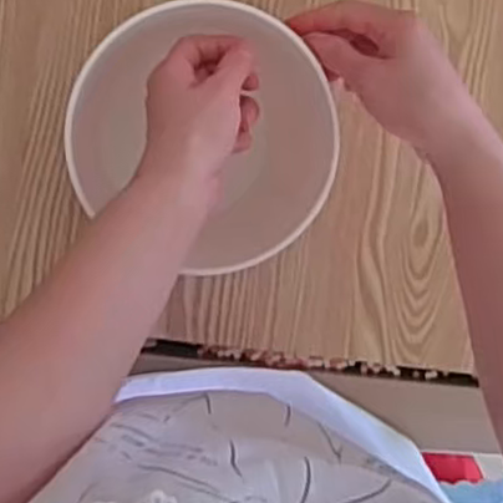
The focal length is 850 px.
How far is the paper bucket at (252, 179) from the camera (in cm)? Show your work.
Opposite edges: (201, 0), (201, 278)
Real size ≈ 18.8 cm
Size in pixels = 278 - 0 = 278 px
Distance from the camera = focal length × real size / size in pixels = 850 × 18.8 / 278 = 57.5 cm
